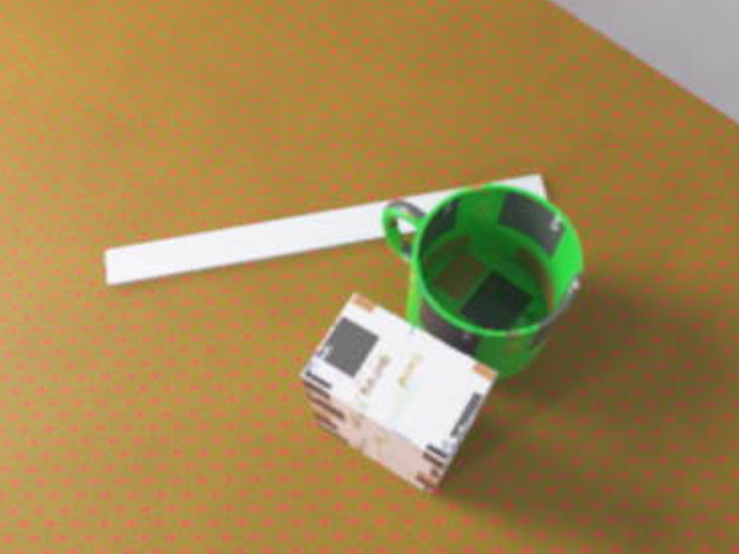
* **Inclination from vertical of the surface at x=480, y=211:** 0°
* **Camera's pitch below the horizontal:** 67°
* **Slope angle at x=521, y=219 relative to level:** 90°
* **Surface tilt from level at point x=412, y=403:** 0°
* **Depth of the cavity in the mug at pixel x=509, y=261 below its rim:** 3 inches
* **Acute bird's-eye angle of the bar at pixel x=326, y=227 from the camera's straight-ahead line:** 81°
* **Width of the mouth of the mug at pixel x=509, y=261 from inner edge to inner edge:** 3 inches
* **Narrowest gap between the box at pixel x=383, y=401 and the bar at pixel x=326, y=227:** 3 inches
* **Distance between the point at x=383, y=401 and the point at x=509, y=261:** 7 inches
